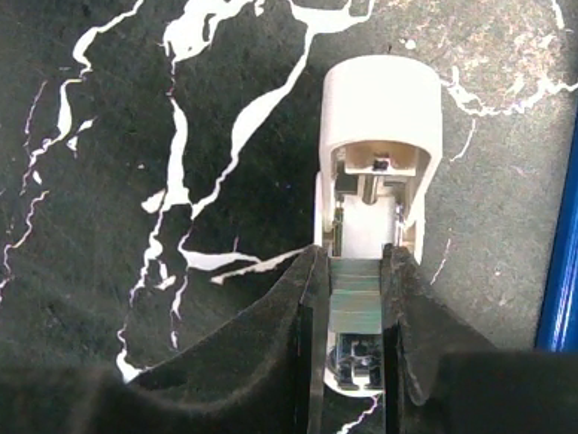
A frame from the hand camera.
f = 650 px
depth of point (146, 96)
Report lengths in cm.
18.0 cm

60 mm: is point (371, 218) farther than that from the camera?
yes

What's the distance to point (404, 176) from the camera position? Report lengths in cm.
13.2 cm

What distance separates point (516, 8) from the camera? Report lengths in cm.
16.6 cm

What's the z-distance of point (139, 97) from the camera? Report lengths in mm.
180 mm

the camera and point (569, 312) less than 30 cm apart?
yes

